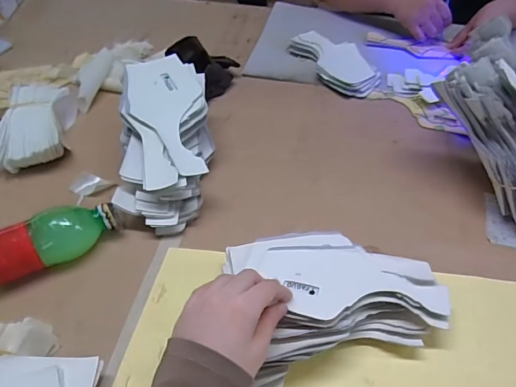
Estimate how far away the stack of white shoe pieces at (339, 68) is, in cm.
74.3
